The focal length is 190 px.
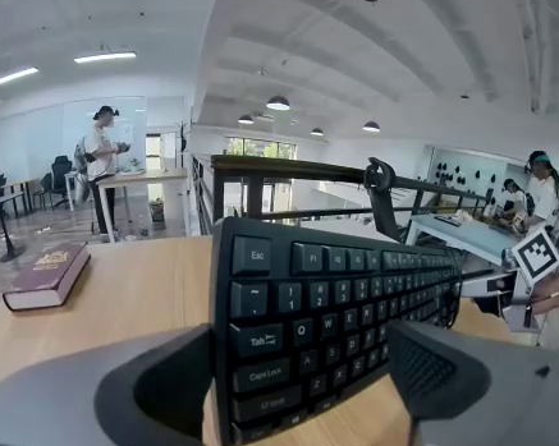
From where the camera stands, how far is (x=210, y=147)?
23.397 feet

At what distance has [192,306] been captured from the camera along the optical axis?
1.102 feet

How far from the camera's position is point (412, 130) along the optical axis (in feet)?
16.188

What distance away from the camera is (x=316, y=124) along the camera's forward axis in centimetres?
767.3

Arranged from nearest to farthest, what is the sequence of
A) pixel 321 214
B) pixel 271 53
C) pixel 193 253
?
pixel 193 253
pixel 321 214
pixel 271 53

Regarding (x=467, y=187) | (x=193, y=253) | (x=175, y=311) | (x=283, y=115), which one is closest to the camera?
(x=175, y=311)

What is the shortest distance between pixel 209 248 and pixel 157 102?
541.9 centimetres

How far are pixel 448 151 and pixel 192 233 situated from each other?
24.215 feet

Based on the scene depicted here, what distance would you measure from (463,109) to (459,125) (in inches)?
19.21

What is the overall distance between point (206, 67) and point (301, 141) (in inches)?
262.37

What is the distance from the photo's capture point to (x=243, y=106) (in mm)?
6615

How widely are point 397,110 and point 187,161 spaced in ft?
22.477

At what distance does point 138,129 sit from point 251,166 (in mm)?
4921

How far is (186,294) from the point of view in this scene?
363 mm

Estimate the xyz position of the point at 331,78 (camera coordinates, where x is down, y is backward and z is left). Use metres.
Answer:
(-4.170, -4.647, -1.408)

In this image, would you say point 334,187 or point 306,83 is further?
point 334,187

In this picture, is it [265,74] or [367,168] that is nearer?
[367,168]

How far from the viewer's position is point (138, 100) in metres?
3.623

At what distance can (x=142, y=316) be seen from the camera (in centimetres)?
29.1

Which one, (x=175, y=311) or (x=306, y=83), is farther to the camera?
(x=306, y=83)

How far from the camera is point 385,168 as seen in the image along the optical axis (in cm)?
70.0

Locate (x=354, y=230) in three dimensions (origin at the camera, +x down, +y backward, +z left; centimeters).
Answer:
(2.6, -62.9, -25.9)

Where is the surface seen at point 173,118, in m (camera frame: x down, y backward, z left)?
(-2.711, -4.396, 2.787)
